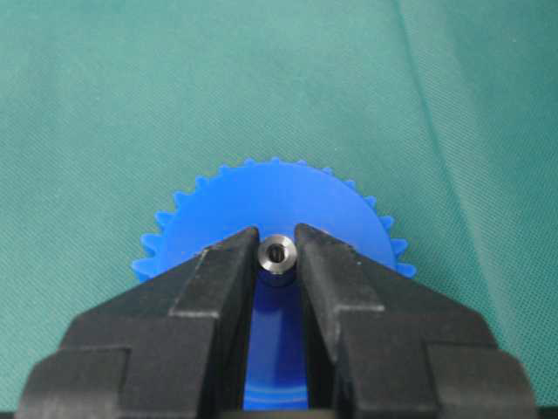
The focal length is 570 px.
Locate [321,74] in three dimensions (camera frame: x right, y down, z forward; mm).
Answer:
(19, -60, 239)

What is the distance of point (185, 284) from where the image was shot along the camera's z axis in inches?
4.15

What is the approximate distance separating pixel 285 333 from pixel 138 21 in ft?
0.538

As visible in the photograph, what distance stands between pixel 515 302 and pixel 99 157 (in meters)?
0.162

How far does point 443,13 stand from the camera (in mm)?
257

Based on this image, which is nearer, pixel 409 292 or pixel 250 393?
pixel 409 292

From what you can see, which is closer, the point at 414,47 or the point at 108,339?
the point at 108,339

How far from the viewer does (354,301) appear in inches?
3.70

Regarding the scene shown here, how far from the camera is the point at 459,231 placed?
8.28 inches

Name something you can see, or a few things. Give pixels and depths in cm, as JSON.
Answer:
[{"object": "grey shaft", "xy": [279, 255], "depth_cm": 16.4}]

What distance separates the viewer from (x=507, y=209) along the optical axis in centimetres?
21.5

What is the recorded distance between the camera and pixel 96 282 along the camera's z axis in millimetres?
197

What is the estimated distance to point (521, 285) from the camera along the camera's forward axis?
202mm

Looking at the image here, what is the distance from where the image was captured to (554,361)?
19.1 centimetres

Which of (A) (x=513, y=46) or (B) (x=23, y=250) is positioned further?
(A) (x=513, y=46)

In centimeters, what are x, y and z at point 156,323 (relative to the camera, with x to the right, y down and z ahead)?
(-1.8, 1.6, 8.6)

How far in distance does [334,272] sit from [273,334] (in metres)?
0.047
